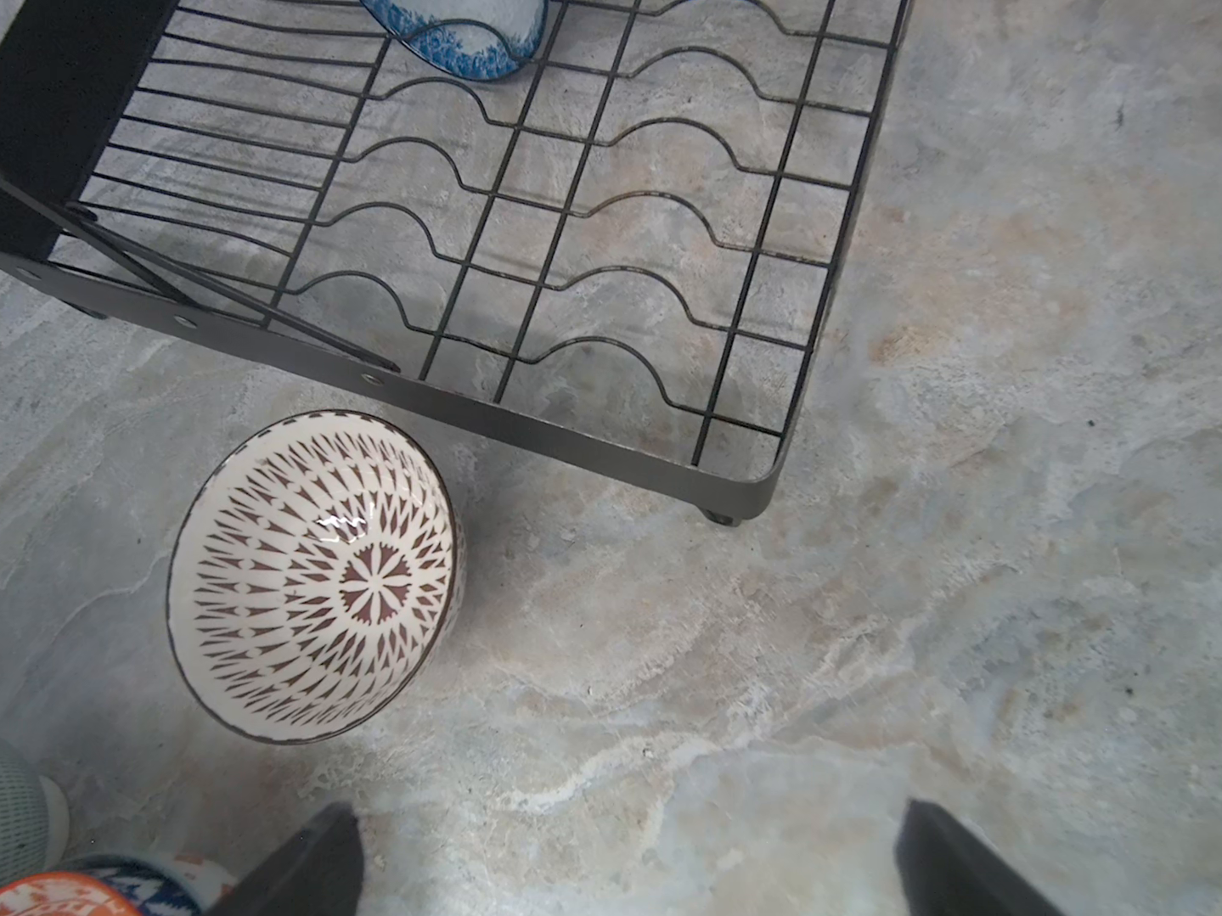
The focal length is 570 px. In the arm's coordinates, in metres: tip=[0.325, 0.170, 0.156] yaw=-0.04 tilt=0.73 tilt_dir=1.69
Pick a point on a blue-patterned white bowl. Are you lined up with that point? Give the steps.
Blue-patterned white bowl: pixel (468, 50)
Going straight down, the gripper lands at: (678, 734)
Error right in the picture: about -0.099 m
Error up in the picture: about 0.314 m
Picture right, in the arm's axes = (cos(yaw), sin(yaw)) = (cos(-0.04), sin(-0.04)) = (0.999, -0.040)
Picture up, in the arm's axes = (-sin(yaw), cos(yaw)) = (0.040, 0.999)
Move = error right * picture right + error up * picture up = -0.099 * (0.999, -0.040) + 0.314 * (0.040, 0.999) = (-0.086, 0.318) m
Goal = tip + move = (0.325, 0.170) + (-0.086, 0.318) = (0.239, 0.488) m
Distance to move = sqrt((-0.086)^2 + 0.318^2) = 0.329 m
Lined up (within 0.02 m)? 0.329 >= 0.02, so no
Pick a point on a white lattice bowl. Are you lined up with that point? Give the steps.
White lattice bowl: pixel (315, 559)
Going straight down, the gripper lands at: (678, 734)
Error right in the picture: about -0.158 m
Error up in the picture: about 0.069 m
Picture right, in the arm's axes = (cos(yaw), sin(yaw)) = (cos(-0.04), sin(-0.04)) = (0.999, -0.040)
Picture up, in the arm's axes = (-sin(yaw), cos(yaw)) = (0.040, 0.999)
Move = error right * picture right + error up * picture up = -0.158 * (0.999, -0.040) + 0.069 * (0.040, 0.999) = (-0.155, 0.075) m
Goal = tip + move = (0.325, 0.170) + (-0.155, 0.075) = (0.170, 0.245) m
Distance to move = sqrt((-0.155)^2 + 0.075^2) = 0.172 m
Lined up (within 0.02 m)? 0.172 >= 0.02, so no
